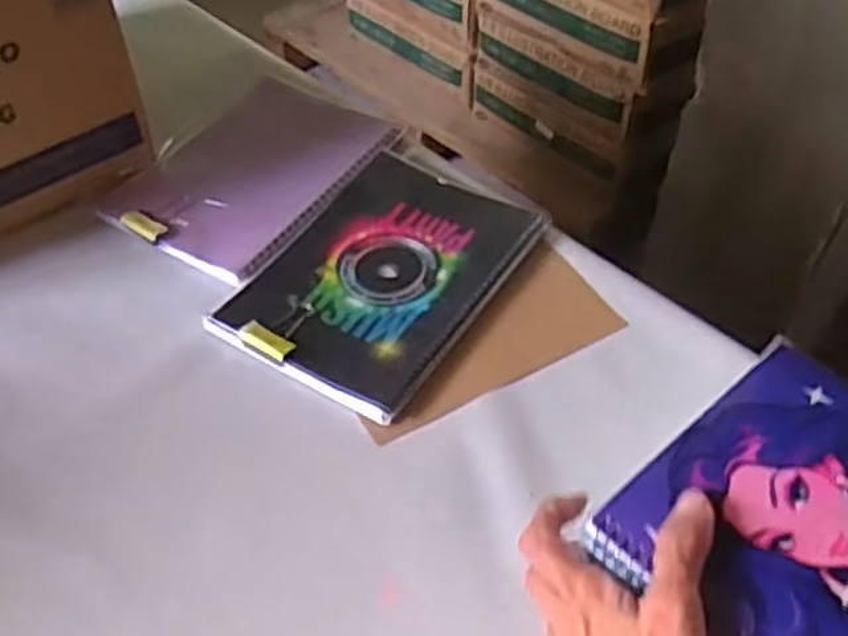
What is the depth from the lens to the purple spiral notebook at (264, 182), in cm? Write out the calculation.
Edges: (98, 212), (395, 132)
True size across the view: about 25.1 cm
Apparent size = sqrt((395 - 98)^2 + (212 - 132)^2) = 308 px
Focal length: about 880 px
Distance = focal length * true size / apparent size = 880 * 25.1 / 308 = 71.7 cm
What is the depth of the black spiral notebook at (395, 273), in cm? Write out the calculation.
Edges: (205, 326), (546, 220)
True size across the view: about 25.8 cm
Apparent size = sqrt((546 - 205)^2 + (326 - 220)^2) = 357 px
Distance = focal length * true size / apparent size = 880 * 25.8 / 357 = 63.6 cm
